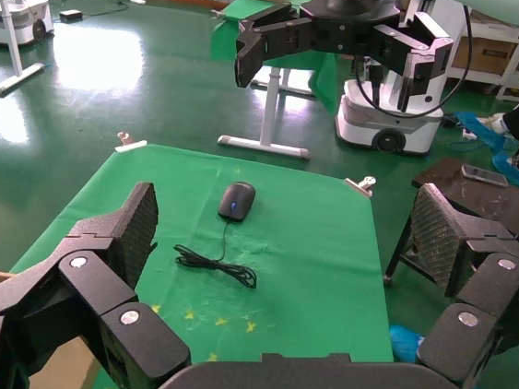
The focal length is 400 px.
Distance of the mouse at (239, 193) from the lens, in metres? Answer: 0.814 metres
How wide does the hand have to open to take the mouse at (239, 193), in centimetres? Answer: 6.1 centimetres
